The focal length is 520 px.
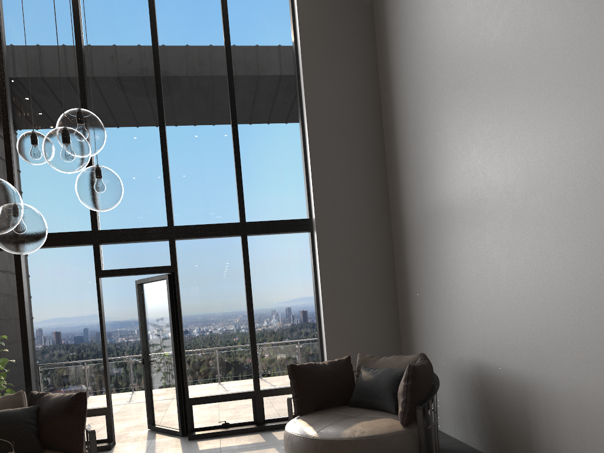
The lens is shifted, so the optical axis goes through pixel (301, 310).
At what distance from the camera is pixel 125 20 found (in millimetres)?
6153

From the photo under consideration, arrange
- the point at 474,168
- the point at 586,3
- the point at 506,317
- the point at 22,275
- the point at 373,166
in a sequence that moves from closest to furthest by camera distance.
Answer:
the point at 586,3, the point at 506,317, the point at 474,168, the point at 22,275, the point at 373,166

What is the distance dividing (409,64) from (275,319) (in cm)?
323

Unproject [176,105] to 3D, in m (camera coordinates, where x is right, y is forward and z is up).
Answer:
(-1.52, 6.25, 2.48)

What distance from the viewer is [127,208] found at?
614 cm

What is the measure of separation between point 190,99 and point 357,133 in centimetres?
207

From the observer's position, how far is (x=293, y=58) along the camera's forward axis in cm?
649

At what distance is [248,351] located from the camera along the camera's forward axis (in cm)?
636

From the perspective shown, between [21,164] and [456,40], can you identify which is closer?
[456,40]

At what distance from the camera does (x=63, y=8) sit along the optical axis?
19.8 feet

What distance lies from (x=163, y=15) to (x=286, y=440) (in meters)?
5.23

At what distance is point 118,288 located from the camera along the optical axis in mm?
22916

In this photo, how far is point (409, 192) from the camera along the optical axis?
5.76m

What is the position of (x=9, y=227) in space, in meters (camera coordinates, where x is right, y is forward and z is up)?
(-1.20, 2.11, 0.34)

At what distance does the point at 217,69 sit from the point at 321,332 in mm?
3465

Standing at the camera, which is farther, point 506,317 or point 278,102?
point 278,102

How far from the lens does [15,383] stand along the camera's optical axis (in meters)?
5.92

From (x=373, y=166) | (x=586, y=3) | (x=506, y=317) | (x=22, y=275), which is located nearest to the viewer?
(x=586, y=3)

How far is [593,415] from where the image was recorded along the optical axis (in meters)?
3.19

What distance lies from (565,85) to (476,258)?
5.13 ft

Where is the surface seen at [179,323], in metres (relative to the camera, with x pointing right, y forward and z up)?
(-1.48, 6.23, -0.16)

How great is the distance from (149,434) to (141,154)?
344cm

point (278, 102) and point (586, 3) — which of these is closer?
point (586, 3)
